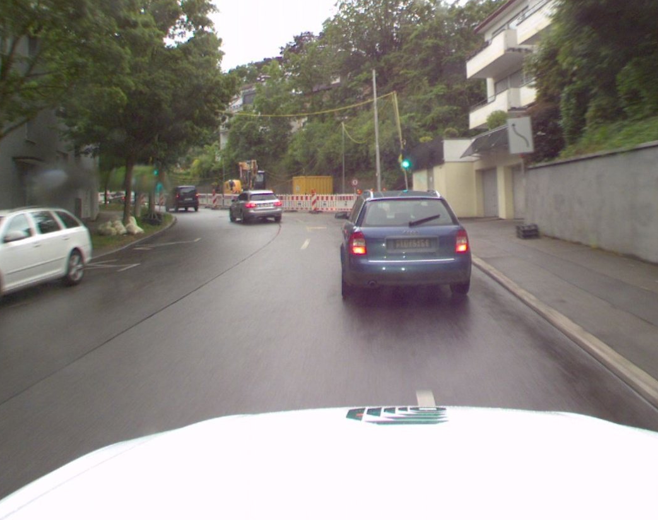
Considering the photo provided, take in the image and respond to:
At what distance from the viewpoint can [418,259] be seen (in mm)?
7211

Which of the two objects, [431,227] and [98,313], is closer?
[431,227]

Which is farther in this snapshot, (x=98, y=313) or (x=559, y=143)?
(x=559, y=143)

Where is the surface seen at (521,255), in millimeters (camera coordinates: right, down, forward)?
(3658, -81, 11255)

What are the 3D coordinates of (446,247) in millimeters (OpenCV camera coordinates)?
(1430, -151, 7215)

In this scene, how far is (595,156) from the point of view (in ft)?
36.2

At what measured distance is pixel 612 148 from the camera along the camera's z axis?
404 inches

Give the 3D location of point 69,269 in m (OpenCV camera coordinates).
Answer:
(-4.47, 0.09, 11.37)

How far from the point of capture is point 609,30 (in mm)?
10338

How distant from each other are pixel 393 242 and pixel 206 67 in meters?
16.2

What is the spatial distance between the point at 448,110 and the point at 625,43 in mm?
24883

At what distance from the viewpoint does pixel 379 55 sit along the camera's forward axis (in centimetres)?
5165

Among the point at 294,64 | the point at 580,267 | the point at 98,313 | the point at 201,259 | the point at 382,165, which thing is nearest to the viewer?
the point at 98,313

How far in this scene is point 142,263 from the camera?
1459cm

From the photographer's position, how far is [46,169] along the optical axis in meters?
25.0

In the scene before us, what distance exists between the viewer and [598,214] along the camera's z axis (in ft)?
36.8

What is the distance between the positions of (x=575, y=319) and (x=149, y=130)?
19.2 m

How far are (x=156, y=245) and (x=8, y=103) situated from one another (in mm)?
5861

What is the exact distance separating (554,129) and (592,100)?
7.09 ft

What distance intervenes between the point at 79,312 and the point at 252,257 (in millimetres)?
5715

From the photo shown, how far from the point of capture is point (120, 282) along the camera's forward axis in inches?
446

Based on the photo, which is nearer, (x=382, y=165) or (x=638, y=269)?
(x=638, y=269)

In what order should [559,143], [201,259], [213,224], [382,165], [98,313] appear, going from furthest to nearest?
[382,165] → [213,224] → [559,143] → [201,259] → [98,313]
